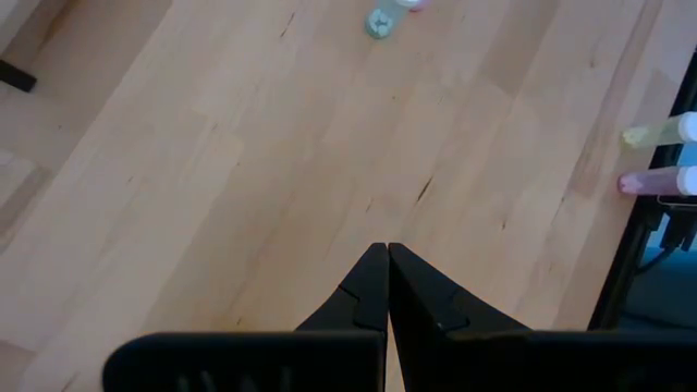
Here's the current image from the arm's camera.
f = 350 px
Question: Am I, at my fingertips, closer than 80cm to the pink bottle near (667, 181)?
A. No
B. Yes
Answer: B

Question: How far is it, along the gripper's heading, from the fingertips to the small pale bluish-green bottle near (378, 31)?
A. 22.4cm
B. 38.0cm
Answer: A

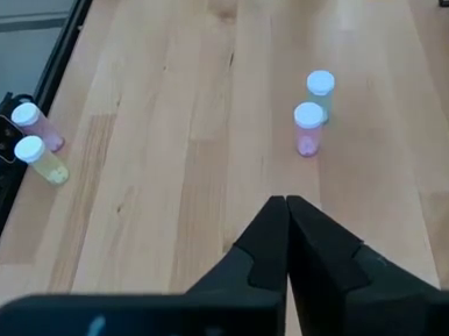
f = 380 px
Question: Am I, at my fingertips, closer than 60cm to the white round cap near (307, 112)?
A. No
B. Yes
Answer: B

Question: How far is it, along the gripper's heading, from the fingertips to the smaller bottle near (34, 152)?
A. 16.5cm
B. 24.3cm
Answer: B

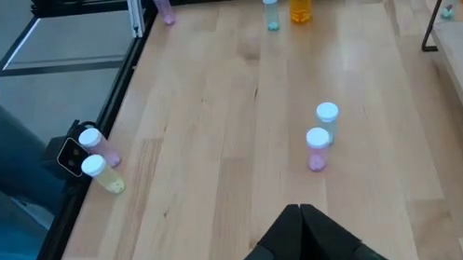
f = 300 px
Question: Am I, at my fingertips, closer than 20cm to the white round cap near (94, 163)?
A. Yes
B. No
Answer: B

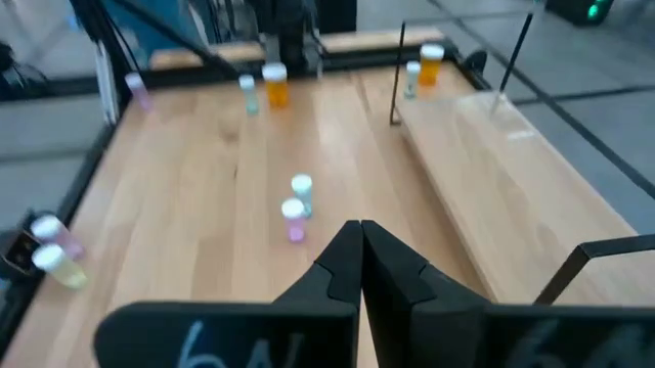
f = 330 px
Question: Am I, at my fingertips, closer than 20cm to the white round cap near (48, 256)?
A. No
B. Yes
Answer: A

